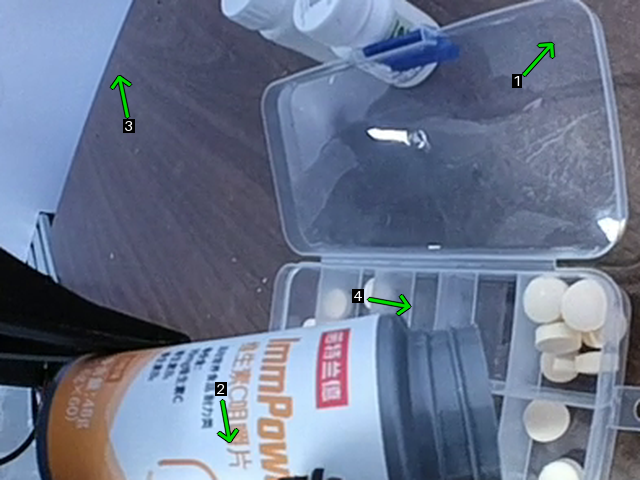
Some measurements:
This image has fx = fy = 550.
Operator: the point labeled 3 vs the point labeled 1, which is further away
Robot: point labeled 3
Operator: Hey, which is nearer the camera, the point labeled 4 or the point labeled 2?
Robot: point labeled 2
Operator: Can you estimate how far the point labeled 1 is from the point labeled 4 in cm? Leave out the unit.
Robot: 9.7
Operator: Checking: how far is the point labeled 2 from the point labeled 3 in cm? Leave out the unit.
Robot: 44.7
